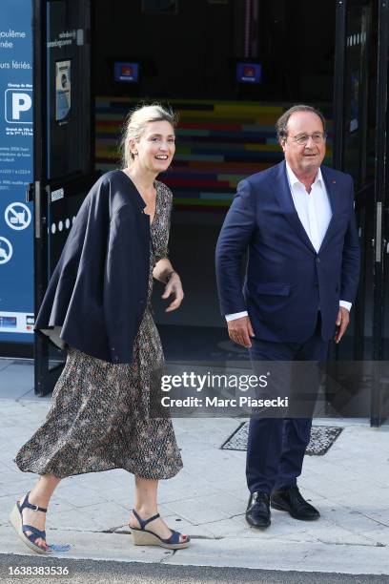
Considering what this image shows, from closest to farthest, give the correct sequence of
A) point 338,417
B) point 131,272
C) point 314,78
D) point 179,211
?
point 131,272
point 338,417
point 179,211
point 314,78

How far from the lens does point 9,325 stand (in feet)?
27.3

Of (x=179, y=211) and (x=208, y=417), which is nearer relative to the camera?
(x=208, y=417)

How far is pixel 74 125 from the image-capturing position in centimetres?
801

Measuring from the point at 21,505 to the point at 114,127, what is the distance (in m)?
11.3

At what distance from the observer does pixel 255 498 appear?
219 inches

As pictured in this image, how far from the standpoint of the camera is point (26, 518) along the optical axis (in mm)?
5152

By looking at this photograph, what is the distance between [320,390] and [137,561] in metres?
2.47

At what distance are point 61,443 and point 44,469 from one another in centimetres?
12

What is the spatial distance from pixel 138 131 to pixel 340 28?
2.15 metres

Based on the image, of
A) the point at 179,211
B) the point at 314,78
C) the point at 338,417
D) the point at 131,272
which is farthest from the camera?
the point at 314,78

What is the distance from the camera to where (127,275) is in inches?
193

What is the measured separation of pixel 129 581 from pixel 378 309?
2559mm

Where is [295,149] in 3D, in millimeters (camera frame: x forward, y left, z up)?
(5379, -437, 619)

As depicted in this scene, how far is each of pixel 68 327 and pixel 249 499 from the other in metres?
1.32

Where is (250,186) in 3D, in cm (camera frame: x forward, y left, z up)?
(540, -24, 46)

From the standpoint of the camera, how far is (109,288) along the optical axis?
4902 millimetres

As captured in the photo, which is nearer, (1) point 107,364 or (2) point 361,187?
(1) point 107,364

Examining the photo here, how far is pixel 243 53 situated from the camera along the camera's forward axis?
878 inches

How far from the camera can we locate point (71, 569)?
507cm

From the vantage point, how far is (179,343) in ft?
28.9

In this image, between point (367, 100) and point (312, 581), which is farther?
point (367, 100)

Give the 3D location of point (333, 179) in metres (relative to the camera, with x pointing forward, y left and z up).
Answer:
(5.54, -0.62, 0.50)
